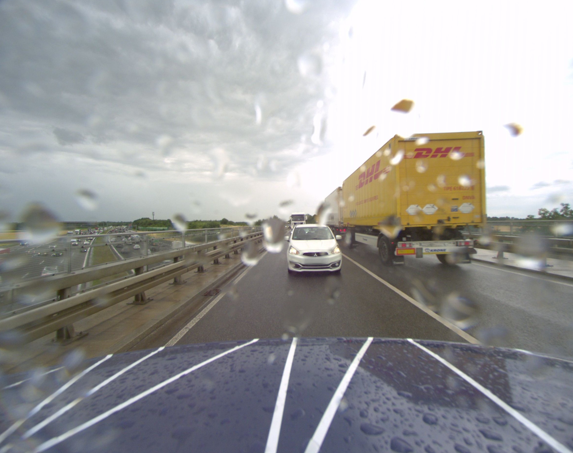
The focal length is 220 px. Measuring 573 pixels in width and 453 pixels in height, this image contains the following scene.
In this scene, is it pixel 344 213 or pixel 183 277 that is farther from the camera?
pixel 344 213

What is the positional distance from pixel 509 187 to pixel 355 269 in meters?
4.66

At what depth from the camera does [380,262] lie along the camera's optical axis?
8517 mm

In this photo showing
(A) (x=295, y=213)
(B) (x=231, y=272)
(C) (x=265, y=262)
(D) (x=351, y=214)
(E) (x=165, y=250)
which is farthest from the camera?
(E) (x=165, y=250)

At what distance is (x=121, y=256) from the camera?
5.19 meters

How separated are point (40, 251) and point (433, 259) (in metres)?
6.97

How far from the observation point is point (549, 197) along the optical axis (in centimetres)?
413

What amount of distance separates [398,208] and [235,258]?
23.3 feet

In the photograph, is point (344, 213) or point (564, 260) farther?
point (344, 213)

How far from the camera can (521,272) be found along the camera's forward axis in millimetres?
4404

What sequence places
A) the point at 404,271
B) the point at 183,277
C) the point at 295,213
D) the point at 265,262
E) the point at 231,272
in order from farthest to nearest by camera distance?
1. the point at 295,213
2. the point at 265,262
3. the point at 231,272
4. the point at 404,271
5. the point at 183,277

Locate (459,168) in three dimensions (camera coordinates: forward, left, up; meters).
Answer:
(4.12, -3.33, 1.10)

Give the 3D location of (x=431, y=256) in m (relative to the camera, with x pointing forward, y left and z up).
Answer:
(4.66, -3.13, -0.65)

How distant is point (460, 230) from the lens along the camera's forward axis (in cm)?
417

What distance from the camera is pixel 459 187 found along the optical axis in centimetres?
411

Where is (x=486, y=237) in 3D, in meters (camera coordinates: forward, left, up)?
(4.24, -3.96, -0.22)

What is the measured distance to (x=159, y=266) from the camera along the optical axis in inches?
189

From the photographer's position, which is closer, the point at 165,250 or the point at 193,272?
the point at 193,272

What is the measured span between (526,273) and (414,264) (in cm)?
206

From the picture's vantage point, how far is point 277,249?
14.5 meters

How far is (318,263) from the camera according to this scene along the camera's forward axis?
6448mm

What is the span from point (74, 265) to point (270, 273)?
481 cm

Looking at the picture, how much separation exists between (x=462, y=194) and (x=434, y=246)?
3.85ft
